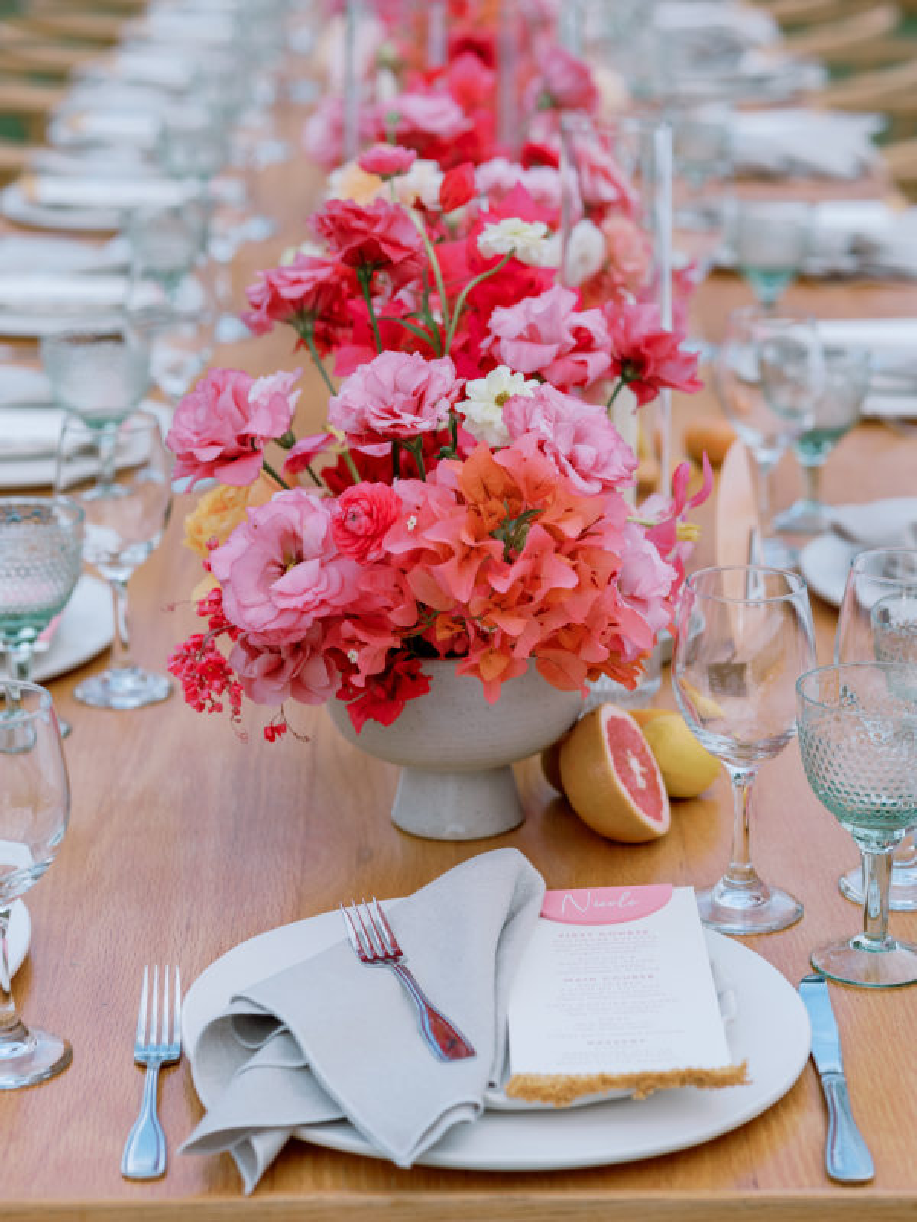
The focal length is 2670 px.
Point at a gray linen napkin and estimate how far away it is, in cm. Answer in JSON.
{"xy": [372, 1027], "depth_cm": 123.4}
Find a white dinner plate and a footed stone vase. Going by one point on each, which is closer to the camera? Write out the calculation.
White dinner plate: pixel (558, 1131), depth ≈ 119.2 cm
Footed stone vase: pixel (463, 750), depth ≈ 143.5 cm
Compare the depths: 119.2 < 143.5
Closer to the camera: white dinner plate
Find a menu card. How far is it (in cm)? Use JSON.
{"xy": [616, 999], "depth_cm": 125.0}
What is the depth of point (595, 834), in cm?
149.6
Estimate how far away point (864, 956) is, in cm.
135.1
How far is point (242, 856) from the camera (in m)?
1.483
